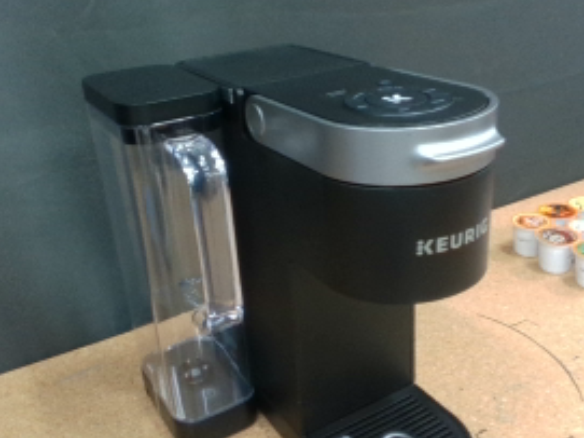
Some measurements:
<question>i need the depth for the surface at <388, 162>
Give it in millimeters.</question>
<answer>361 mm</answer>
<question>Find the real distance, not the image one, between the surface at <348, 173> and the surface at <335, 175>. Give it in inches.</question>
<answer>0.4 in</answer>
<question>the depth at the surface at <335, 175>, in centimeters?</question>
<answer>38.1 cm</answer>
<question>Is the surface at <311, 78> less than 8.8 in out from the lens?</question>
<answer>no</answer>
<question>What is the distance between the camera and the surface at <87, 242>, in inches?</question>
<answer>27.1 in</answer>
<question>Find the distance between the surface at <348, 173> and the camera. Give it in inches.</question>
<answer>14.7 in</answer>
